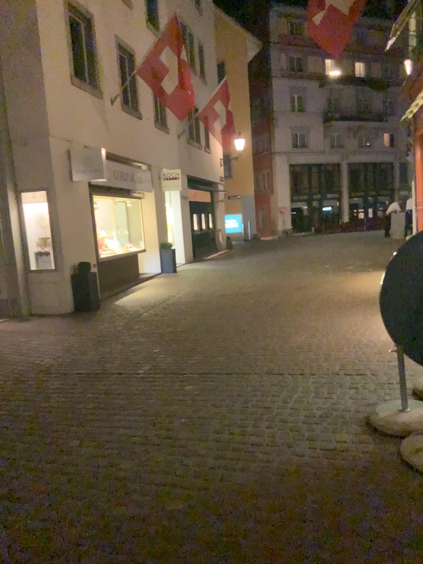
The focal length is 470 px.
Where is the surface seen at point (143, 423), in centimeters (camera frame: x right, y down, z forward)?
(-52, 115, 364)

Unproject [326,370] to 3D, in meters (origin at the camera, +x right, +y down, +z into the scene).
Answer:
(1.05, 0.86, 4.25)

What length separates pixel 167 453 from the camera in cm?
310

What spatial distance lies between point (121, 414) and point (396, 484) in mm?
2222

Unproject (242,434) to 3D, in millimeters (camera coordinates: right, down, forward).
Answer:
(221, 1099, 3248)

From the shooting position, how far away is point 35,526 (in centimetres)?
250

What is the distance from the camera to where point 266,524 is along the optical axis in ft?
7.47

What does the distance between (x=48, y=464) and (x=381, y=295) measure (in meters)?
2.49

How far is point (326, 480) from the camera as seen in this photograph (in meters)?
2.56

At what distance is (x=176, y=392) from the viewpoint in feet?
13.9

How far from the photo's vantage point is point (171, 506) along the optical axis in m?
2.51

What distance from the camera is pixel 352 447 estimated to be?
2867 mm

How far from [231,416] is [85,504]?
128 cm

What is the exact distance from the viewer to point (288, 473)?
267 centimetres

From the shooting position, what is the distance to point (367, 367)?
412 centimetres
